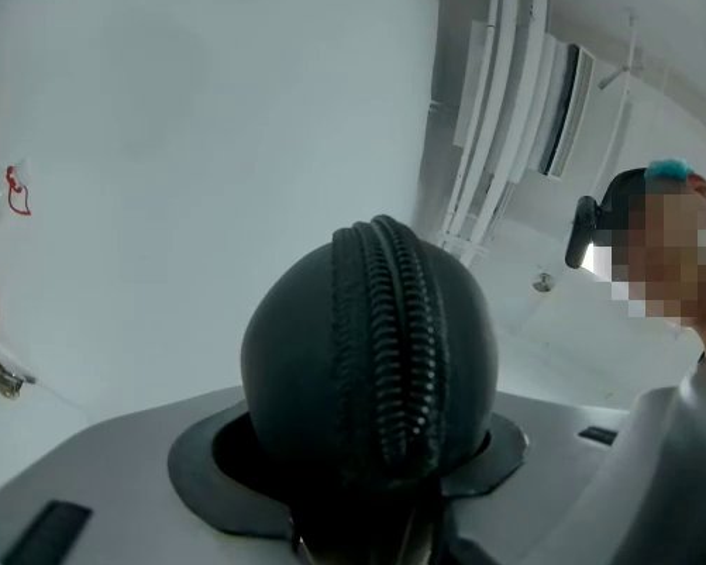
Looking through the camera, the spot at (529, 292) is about 202.3 cm away.
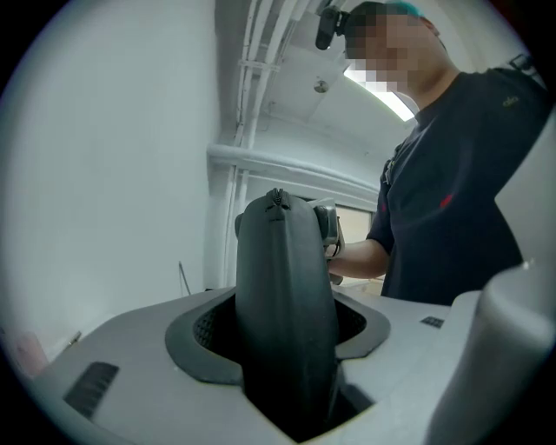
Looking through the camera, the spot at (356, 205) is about 280.3 cm away.
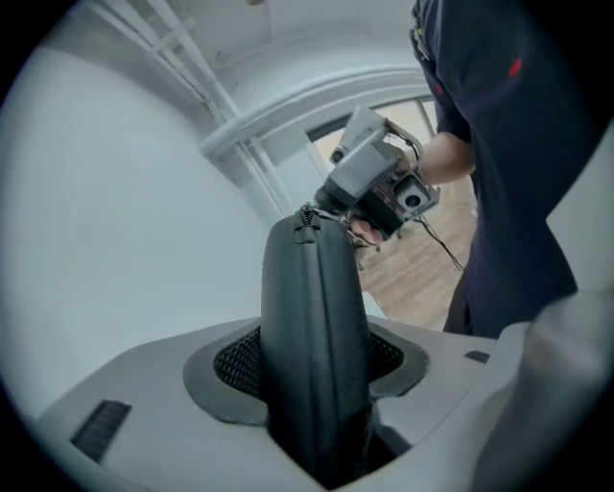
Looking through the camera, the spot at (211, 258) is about 72.6 cm away.
